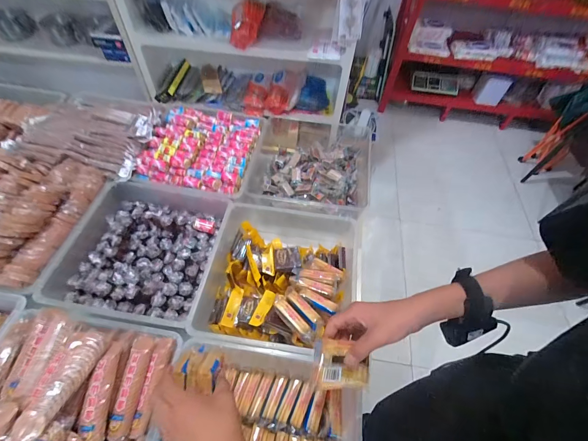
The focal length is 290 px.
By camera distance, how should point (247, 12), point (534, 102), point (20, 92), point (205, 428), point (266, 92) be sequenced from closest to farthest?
1. point (205, 428)
2. point (20, 92)
3. point (247, 12)
4. point (266, 92)
5. point (534, 102)

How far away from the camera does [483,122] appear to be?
1778mm

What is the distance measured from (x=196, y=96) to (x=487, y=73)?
5.204ft

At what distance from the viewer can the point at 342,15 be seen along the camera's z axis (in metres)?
1.010

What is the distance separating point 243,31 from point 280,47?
15.0cm

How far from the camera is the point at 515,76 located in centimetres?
160.7

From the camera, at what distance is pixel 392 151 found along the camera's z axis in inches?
68.80

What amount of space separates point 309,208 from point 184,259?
29.7cm

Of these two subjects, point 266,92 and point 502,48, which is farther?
point 502,48

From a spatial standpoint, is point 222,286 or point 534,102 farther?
point 534,102

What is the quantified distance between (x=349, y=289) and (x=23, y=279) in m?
0.599

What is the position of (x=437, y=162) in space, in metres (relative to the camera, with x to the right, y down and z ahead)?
(0.870, -0.352, 1.770)

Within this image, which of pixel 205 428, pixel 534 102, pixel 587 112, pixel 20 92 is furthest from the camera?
pixel 534 102

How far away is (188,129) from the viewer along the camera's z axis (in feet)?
2.391

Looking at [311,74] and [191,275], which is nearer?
[191,275]

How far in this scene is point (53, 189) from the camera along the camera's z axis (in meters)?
0.557

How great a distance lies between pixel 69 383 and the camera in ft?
1.289

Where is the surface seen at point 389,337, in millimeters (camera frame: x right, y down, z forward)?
(122, 149, 371)

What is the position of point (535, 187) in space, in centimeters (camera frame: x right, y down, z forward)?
(130.5, -17.9, 157.4)

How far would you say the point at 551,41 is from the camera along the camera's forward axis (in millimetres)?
1476

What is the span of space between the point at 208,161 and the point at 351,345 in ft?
1.762

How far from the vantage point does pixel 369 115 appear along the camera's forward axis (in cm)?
152.5

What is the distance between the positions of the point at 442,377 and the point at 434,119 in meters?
1.629
